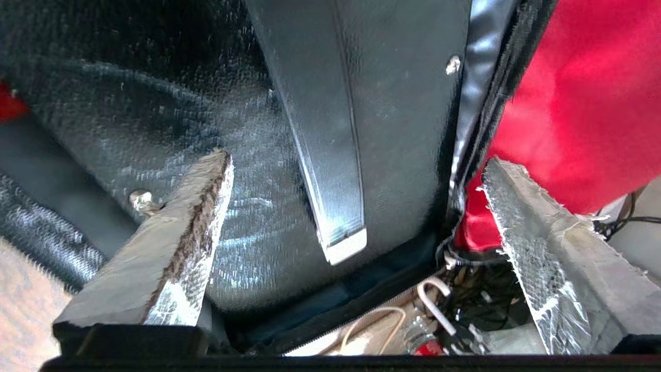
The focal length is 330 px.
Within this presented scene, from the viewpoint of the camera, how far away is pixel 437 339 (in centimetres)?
69.8

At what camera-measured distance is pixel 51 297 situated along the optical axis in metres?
0.307

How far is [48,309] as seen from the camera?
313 millimetres

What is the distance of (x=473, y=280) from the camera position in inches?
27.89
